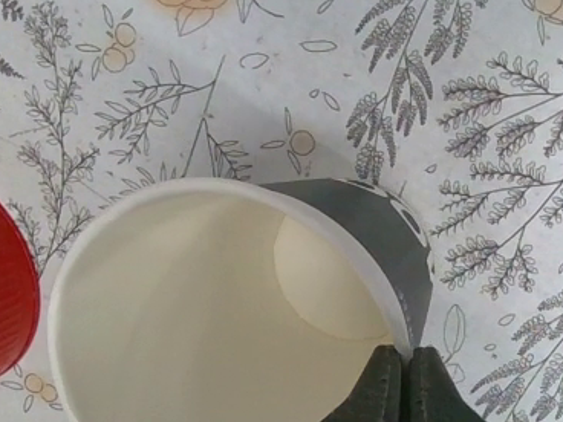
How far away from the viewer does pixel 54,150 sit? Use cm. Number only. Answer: 28.6
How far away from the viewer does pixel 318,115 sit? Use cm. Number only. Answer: 24.7
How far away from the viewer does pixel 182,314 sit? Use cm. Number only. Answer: 19.5
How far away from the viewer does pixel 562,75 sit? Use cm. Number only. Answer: 21.4
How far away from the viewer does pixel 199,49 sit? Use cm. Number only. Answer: 25.6
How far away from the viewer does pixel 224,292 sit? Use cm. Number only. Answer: 21.1
